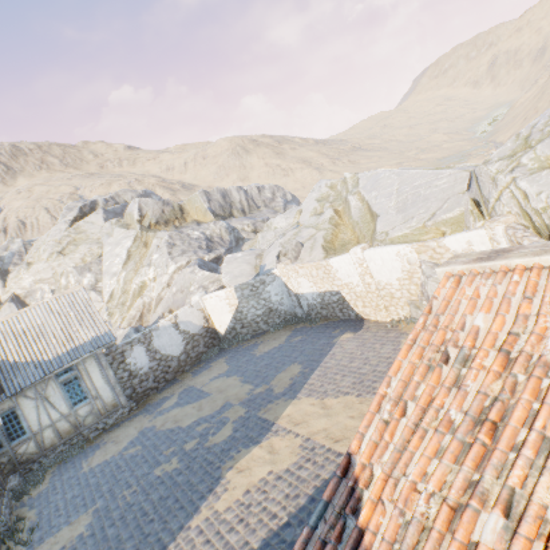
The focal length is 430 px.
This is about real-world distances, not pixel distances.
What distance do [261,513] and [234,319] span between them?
1535cm

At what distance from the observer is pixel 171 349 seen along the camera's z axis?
23.9 metres

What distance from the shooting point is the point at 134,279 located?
4213 centimetres

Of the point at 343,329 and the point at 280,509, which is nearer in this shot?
the point at 280,509

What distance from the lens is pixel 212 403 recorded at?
17911 mm

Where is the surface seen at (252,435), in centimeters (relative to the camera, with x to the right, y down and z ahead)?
(-61, 482, 1382)

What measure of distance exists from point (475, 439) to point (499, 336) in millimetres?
1050

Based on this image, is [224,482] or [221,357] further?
[221,357]

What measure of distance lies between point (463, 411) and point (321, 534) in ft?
5.11

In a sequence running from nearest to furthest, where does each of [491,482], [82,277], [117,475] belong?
1. [491,482]
2. [117,475]
3. [82,277]

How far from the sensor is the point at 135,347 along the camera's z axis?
22.7 m

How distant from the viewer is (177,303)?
106ft

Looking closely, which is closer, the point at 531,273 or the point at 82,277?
the point at 531,273

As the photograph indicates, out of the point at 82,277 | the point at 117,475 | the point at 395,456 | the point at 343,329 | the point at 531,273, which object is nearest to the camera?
the point at 395,456

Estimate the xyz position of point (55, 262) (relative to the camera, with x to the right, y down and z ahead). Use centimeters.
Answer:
(-2350, -161, 4894)

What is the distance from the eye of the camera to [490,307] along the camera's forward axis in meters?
4.20

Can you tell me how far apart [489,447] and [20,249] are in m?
58.5

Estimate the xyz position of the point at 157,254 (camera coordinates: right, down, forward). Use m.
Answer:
(-9.55, -1.84, 36.47)

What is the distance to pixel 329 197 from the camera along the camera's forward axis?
3101 centimetres

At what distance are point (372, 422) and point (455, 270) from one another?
205 cm

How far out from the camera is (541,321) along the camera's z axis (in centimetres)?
359

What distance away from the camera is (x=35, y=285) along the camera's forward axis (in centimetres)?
5012

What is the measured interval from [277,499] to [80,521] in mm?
6990
